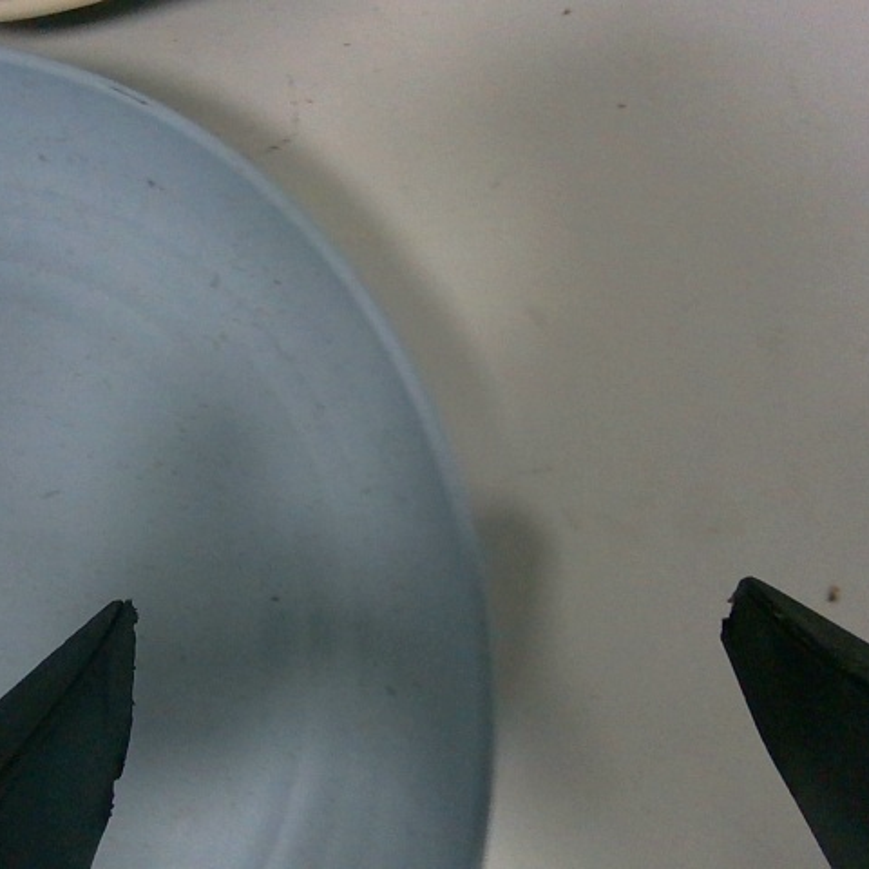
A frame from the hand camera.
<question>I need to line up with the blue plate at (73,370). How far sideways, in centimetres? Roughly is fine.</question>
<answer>6cm left</answer>
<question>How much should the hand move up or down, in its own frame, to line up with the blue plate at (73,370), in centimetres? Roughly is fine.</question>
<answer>1cm up</answer>
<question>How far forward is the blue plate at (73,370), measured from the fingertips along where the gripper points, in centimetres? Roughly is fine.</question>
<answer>5cm</answer>
